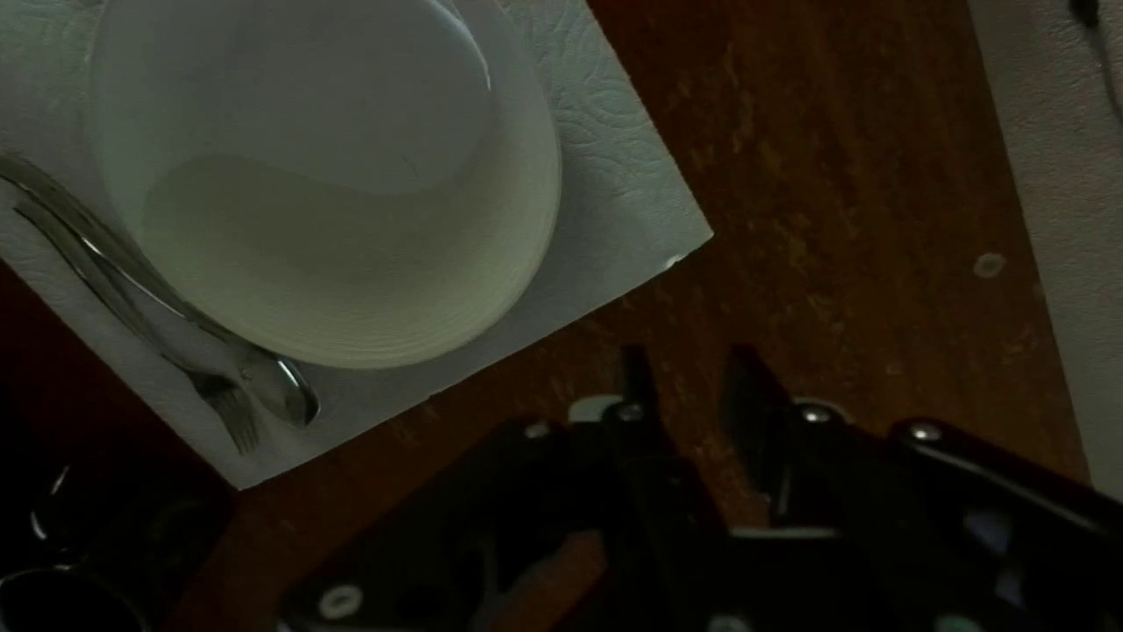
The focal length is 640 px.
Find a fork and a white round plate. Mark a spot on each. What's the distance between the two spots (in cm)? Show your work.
Fork: pixel (220, 391), depth ≈ 38.7 cm
White round plate: pixel (325, 134), depth ≈ 31.9 cm
Offset in the image plane ≈ 16.2 cm
Depth offset = 38.7 - 31.9 = 6.8 cm
Distance = √(offset in the image plane² + depth offset²) = √(16.2² + 6.8²) = 17.6 cm
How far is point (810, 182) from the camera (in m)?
0.330
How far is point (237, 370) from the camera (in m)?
0.380
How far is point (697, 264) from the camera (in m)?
0.351
